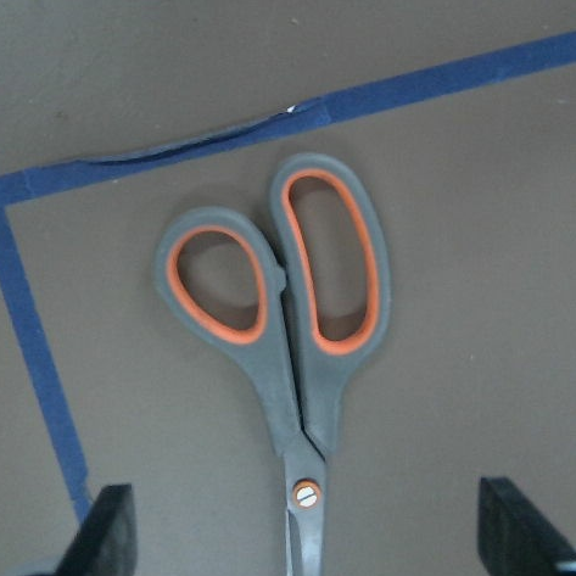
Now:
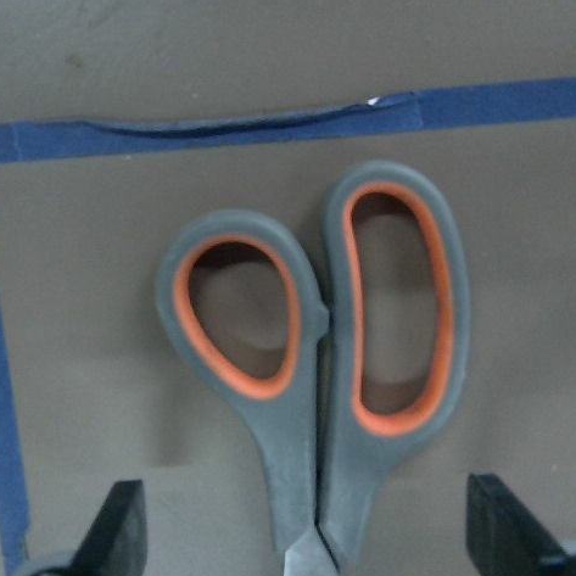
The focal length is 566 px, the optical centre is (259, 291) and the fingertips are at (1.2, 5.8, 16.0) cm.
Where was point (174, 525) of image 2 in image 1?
[197, 453]
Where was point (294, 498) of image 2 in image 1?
[282, 413]
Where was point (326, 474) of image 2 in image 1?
[303, 390]
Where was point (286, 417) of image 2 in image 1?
[266, 354]
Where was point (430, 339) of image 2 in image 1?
[363, 278]
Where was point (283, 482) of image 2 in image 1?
[272, 402]
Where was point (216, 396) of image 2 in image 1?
[212, 349]
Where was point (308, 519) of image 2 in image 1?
[296, 426]
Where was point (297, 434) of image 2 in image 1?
[277, 365]
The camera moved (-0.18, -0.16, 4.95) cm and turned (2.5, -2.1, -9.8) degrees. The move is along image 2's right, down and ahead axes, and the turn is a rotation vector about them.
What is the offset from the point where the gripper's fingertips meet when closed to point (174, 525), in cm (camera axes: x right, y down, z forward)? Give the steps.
Match in image 1: (197, 453)
Lens distortion: small
Without the rotation = (197, 453) rotated by (-2.5, 2.1, 9.8) degrees = (188, 468)
Parallax in y = 468 - 525 = -57 px
Pixels from centre = 468 - 291 = 177 px
Depth = (focal length · move down - pixels from centre · move ahead) / parallax = (566 · (-0.16) - 177 · 4.95) / (-57) = (-90.56 - 876.15) / (-57) = -966.71 / (-57) = 17.0 cm
Right of the camera = (x - centre x) · depth / focal length = (174 - 259) · 17.0 / 566 = -2.6 cm
Down from the camera = (y - centre y) · depth / focal length = (525 - 291) · 17.0 / 566 = 7.0 cm
From the fingertips = (right, down, depth) - fingertips = (-2.6, 7.0, 17.0) - (1.2, 5.8, 16.0) = (-3.8, 1.2, 1.0) cm
If I closed now, would that point be between the fingertips? maybe
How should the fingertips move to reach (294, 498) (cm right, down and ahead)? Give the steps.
Match in image 1: (282, 413)
Lens distortion: small
Without the rotation = (282, 413) rotated by (-2.5, 2.1, 9.8) degrees = (280, 443)
Parallax in y = 443 - 498 = -55 px
Pixels from centre = 443 - 291 = 152 px
Depth = (focal length · move down - pixels from centre · move ahead) / parallax = (566 · (-0.16) - 152 · 4.95) / (-55) = (-90.56 - 752.4) / (-55) = -842.96 / (-55) = 15.3 cm
Right of the camera = (x - centre x) · depth / focal length = (294 - 259) · 15.3 / 566 = 0.9 cm
Down from the camera = (y - centre y) · depth / focal length = (498 - 291) · 15.3 / 566 = 5.6 cm
From the fingertips = (right, down, depth) - fingertips = (0.9, 5.6, 15.3) - (1.2, 5.8, 16.0) = (-0.3, -0.2, -0.7) cm
If I closed now, would that point be between the fingertips? yes
